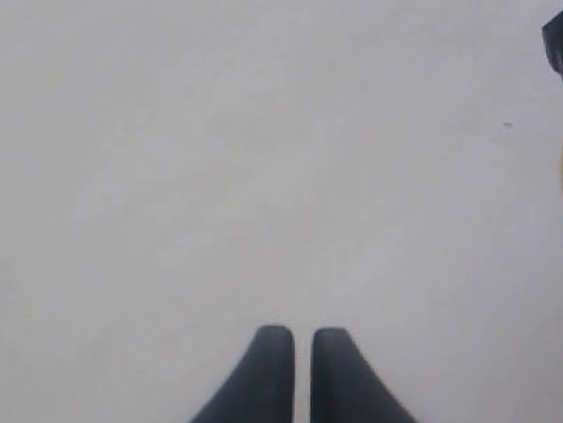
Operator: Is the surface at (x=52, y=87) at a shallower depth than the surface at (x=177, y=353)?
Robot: No
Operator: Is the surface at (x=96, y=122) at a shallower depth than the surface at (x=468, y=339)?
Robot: No
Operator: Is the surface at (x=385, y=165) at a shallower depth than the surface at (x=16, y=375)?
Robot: No
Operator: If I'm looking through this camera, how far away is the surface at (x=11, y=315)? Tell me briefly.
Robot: It's about 0.311 m away.
